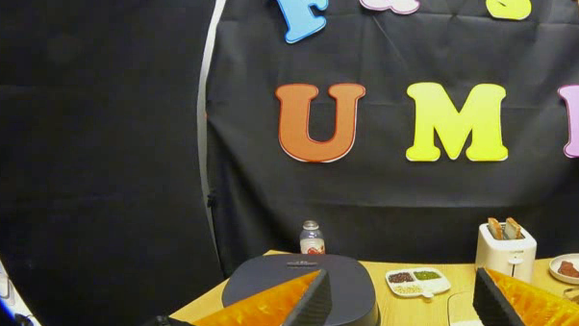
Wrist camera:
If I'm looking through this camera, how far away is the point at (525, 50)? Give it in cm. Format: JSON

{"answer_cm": 72.0}

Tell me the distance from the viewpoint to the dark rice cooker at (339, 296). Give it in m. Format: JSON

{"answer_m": 0.379}

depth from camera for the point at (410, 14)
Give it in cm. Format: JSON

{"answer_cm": 86.4}

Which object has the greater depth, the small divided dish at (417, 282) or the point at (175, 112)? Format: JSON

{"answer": "point at (175, 112)"}

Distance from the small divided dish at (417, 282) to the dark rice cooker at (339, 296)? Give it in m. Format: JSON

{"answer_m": 0.407}

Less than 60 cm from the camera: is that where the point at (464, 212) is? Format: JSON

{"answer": false}

